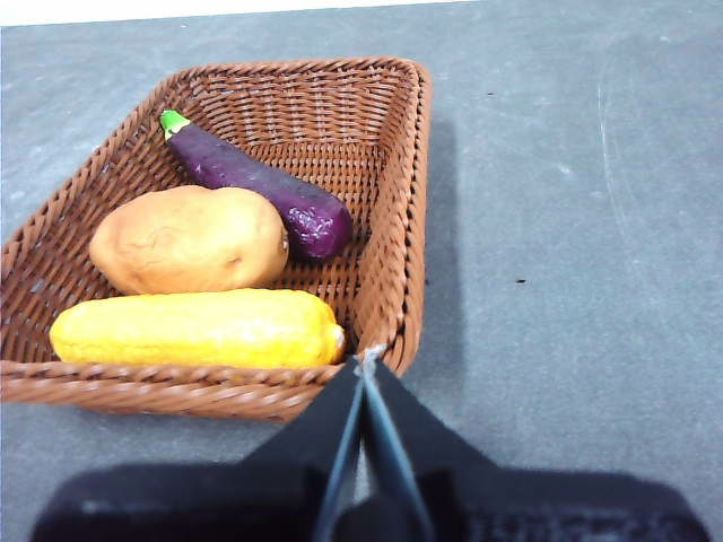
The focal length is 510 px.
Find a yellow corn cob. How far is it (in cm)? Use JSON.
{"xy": [242, 328], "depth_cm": 20.5}
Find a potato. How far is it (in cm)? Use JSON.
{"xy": [184, 237], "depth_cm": 22.7}
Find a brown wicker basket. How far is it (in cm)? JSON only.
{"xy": [342, 123], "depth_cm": 38.6}
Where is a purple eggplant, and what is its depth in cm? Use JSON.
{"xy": [318, 220], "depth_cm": 26.2}
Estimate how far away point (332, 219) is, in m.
0.264
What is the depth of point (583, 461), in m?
0.209
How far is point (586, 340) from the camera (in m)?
0.253
